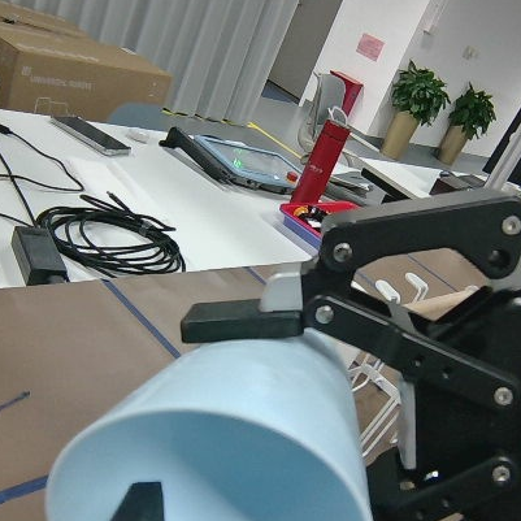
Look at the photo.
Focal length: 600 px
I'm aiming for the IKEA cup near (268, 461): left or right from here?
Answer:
Left for the IKEA cup near (268, 461).
